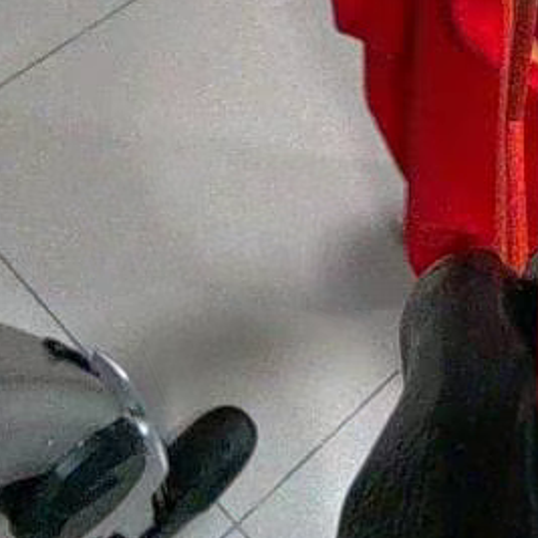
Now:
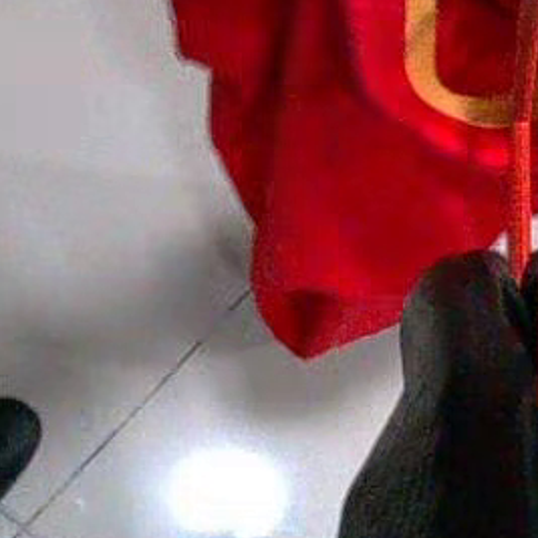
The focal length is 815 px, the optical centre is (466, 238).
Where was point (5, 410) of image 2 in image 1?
[227, 415]
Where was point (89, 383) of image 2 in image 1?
[299, 400]
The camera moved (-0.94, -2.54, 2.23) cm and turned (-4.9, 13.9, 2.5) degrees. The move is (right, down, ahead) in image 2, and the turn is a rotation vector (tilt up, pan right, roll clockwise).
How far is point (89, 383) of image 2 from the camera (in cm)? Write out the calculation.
In image 1: (299, 400)
Lens distortion: small
With the camera's turn undone = (299, 400) rotated by (4.9, -13.9, -2.5) degrees = (88, 351)
Disparity in y = 351 - 383 = -32 px
Pixels from centre = 351 - 238 = 113 px
Depth = (focal length * move down - pixels from centre * move ahead) / disparity = (815 * (-2.54) - 113 * 2.23) / (-32) = (-2070.1 - 251.99) / (-32) = -2322.09 / (-32) = 72.6 cm
